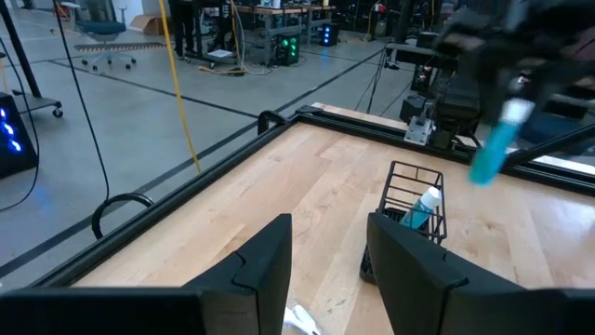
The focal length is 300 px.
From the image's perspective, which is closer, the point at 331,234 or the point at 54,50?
the point at 331,234

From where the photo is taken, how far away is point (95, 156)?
6.908ft

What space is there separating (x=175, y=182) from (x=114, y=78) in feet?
8.301

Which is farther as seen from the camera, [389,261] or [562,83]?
[562,83]

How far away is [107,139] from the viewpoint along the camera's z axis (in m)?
2.343

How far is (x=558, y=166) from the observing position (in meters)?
0.653

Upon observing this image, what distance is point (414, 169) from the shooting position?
626mm

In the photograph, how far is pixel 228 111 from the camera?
9.784 feet

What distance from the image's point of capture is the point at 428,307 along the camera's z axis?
0.214ft

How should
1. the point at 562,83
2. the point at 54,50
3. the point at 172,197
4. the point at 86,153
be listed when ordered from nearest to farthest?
1. the point at 562,83
2. the point at 172,197
3. the point at 86,153
4. the point at 54,50

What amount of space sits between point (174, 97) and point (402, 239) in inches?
138.16

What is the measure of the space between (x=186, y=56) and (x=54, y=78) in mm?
1795

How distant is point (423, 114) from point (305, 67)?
4119mm

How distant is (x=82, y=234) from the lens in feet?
4.870

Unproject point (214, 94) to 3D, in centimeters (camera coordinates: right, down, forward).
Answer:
(-96.2, -85.0, 337.1)

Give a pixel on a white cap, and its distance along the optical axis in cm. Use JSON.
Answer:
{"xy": [517, 111], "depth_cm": 29.4}

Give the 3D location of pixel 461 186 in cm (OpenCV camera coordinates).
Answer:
(31.5, 3.2, 58.2)

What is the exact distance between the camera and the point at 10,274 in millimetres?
1259
